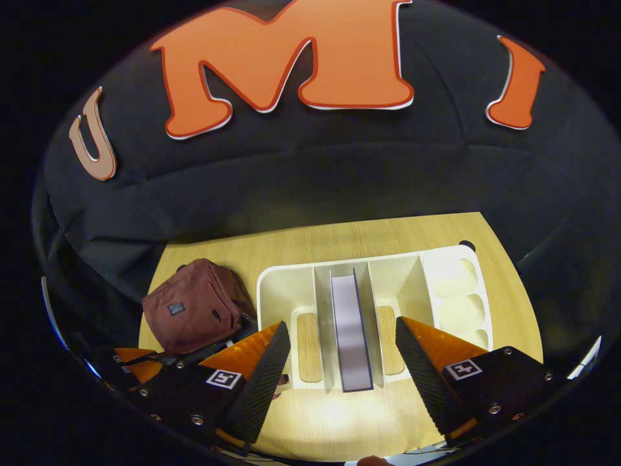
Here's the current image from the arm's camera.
Operator: does pixel (352, 222) sit further than 32 in away from the lens
Write 1 for yes and 0 for no.
Robot: 0
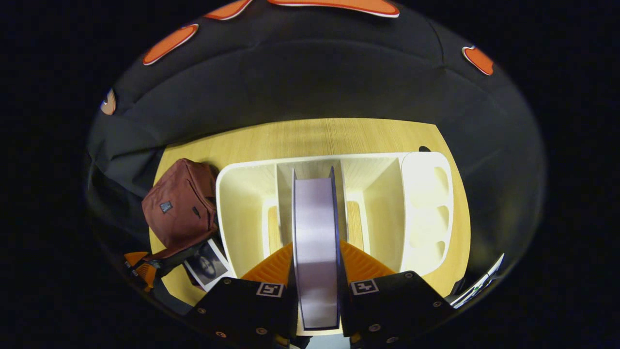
Operator: does pixel (226, 194) sit further than 11 in away from the lens
Write 1 for yes and 0 for no.
Robot: 0
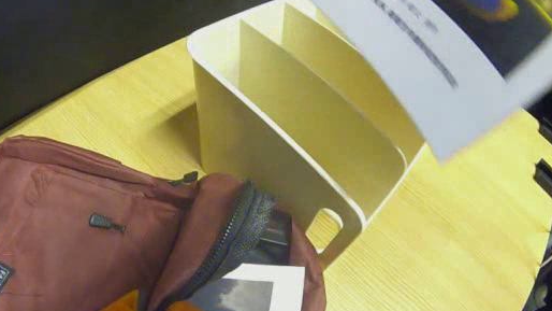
Operator: does the schoolbag at (55, 253) sit further than 5 in away from the lens
Write 1 for yes and 0 for no.
Robot: 1
